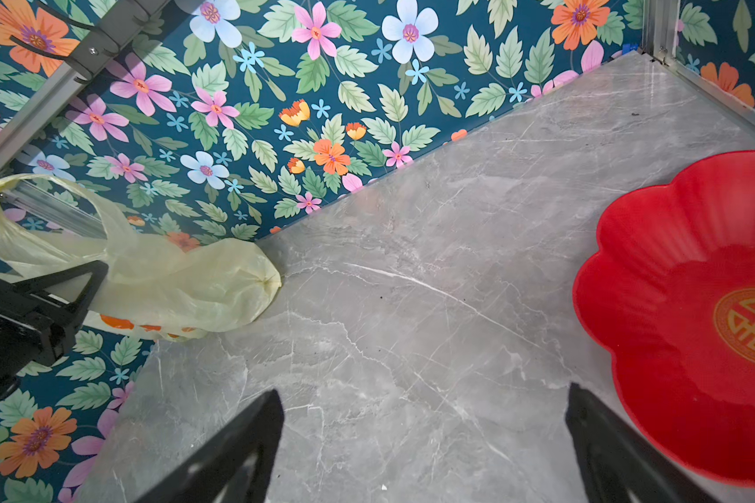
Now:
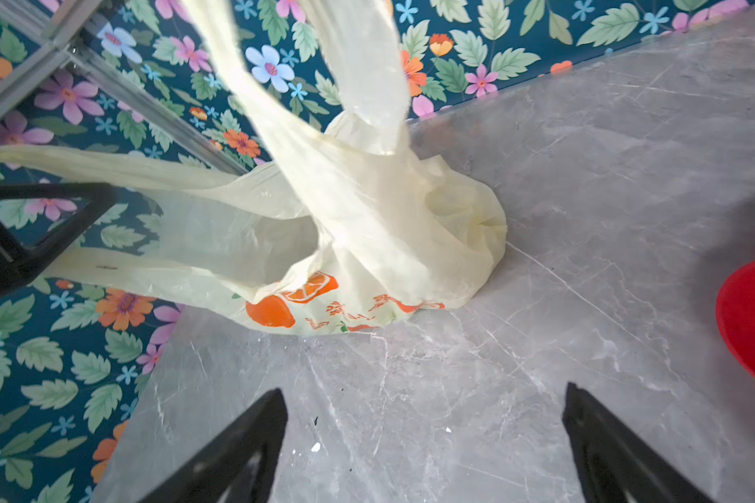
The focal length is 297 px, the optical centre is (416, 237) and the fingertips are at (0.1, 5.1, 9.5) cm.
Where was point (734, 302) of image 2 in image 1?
[584, 290]
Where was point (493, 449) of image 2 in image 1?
[426, 494]
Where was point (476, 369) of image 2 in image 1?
[407, 414]
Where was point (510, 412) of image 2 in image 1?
[439, 449]
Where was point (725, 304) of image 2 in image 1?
[578, 293]
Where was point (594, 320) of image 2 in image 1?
[501, 338]
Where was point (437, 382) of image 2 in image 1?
[372, 438]
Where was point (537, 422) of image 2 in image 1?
[463, 452]
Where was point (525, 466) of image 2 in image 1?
out of view
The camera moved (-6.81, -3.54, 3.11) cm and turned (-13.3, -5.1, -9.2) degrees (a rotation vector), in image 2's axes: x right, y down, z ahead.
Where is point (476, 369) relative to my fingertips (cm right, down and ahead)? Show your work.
Match in image 1: (407, 414)
Lens distortion: small
With the camera's turn undone = (407, 414) rotated by (13.3, 5.1, 9.2) degrees = (413, 329)
Shift in x = 413 - 476 = -63 px
Pixels from centre = 413 - 416 = -3 px
Depth = (focal length * move right - pixels from centre * move ahead) / shift = (297 * (-6.81) - (-3) * 3.11) / (-63) = (-2022.57 - (-9.33)) / (-63) = -2013.24 / (-63) = 32.0 cm
Right of the camera ≈ 6.5 cm
Down from the camera ≈ 13.2 cm
Offset = (right, down, depth) - fingertips = (6.5, 13.2, 32.0) - (0.1, 5.1, 9.5) = (6.4, 8.1, 22.5) cm
If I closed now, would that point be between the fingertips? no
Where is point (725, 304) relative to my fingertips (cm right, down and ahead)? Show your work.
Match in image 1: (578, 293)
Lens distortion: small
With the camera's turn undone = (578, 293) rotated by (13.3, 5.1, 9.2) degrees = (603, 253)
Shift in x = 603 - 725 = -122 px
Pixels from centre = 603 - 416 = 187 px
Depth = (focal length * move right - pixels from centre * move ahead) / shift = (297 * (-6.81) - 187 * 3.11) / (-122) = (-2022.57 - 581.57) / (-122) = -2604.14 / (-122) = 21.3 cm
Right of the camera ≈ 22.2 cm
Down from the camera ≈ 4.5 cm
Offset = (right, down, depth) - fingertips = (22.2, 4.5, 21.3) - (0.1, 5.1, 9.5) = (22.1, -0.6, 11.8) cm
If I closed now, would that point be between the fingertips? no
